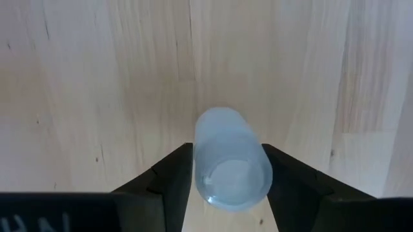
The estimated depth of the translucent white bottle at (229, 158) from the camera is 8.3 cm.
